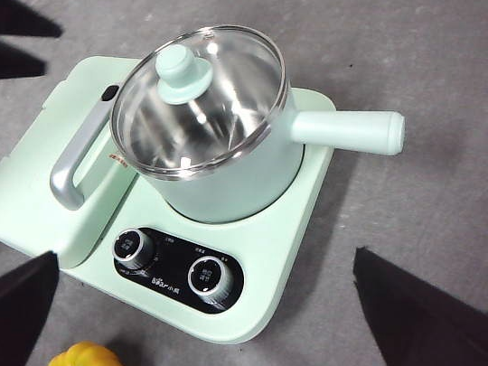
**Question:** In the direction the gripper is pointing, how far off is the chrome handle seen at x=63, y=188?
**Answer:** 247 millimetres.

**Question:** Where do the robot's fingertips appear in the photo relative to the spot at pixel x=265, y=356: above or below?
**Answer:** Above.

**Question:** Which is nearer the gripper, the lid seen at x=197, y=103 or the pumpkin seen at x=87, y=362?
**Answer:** The lid.

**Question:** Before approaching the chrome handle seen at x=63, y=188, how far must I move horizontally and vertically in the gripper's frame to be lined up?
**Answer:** Left 135 millimetres, then down 88 millimetres.

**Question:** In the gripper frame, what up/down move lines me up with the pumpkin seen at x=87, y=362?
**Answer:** Down 216 millimetres.

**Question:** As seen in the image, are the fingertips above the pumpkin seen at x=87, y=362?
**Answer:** Yes.

